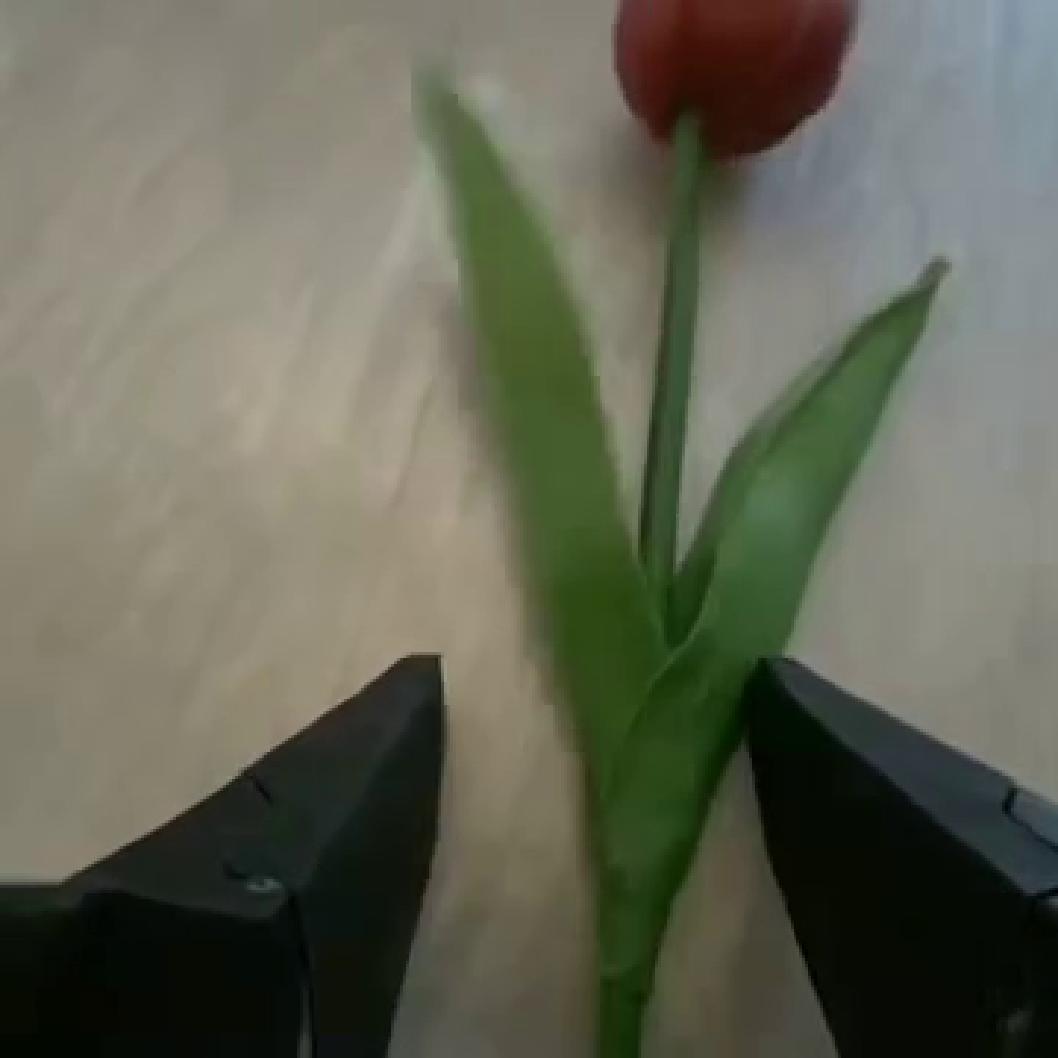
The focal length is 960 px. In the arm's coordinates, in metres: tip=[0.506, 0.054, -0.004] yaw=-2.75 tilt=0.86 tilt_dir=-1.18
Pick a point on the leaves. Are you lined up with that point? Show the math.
Leaves: at (653, 830)
Spot straight below the gripper: (602, 704)
Error right in the picture ~ 0.004 m
Error up in the picture ~ -0.015 m
Picture right, in the arm's axes = (cos(yaw), sin(yaw)) = (cos(-2.75), sin(-2.75)) = (-0.924, -0.382)
Picture up, in the arm's axes = (-sin(yaw), cos(yaw)) = (0.382, -0.924)
Move = error right * picture right + error up * picture up = 0.004 * (-0.924, -0.382) + (-0.015) * (0.382, -0.924) = (-0.009, 0.012) m
Goal = tip + move = (0.506, 0.054) + (-0.009, 0.012) = (0.497, 0.066) m
Length of the move = sqrt((-0.009)**2 + 0.012**2) = 0.015 m
Lined up (within 0.02 m)? 0.015 < 0.02, so yes
